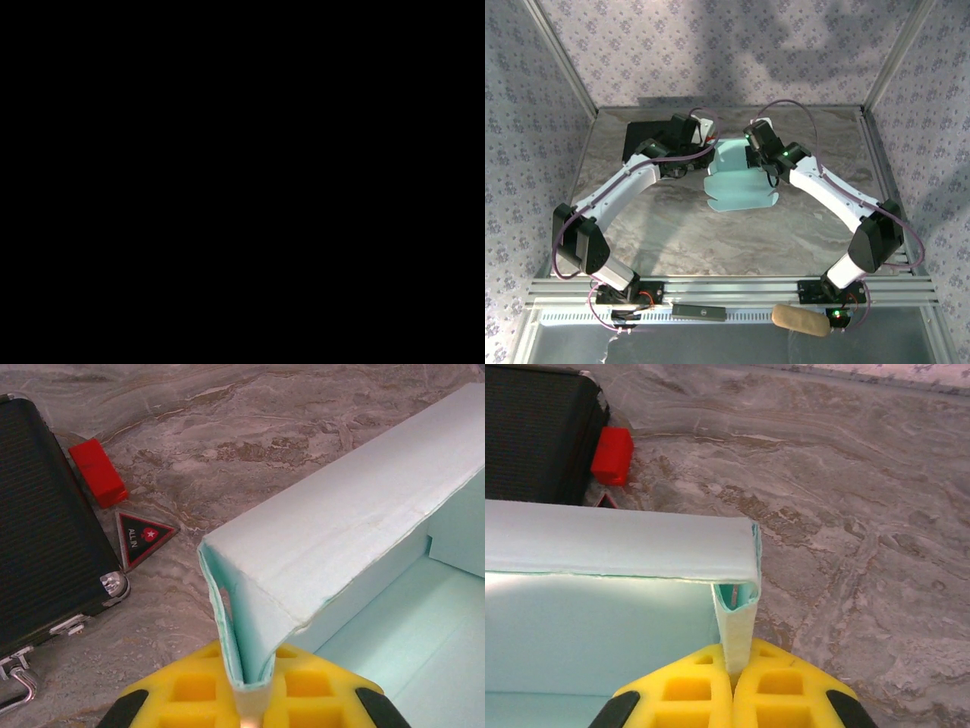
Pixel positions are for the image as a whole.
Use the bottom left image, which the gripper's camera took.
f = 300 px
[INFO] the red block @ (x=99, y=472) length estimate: 0.068 m.
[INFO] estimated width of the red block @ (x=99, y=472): 0.030 m.
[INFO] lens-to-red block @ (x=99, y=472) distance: 0.289 m.
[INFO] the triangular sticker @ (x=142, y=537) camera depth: 0.301 m.
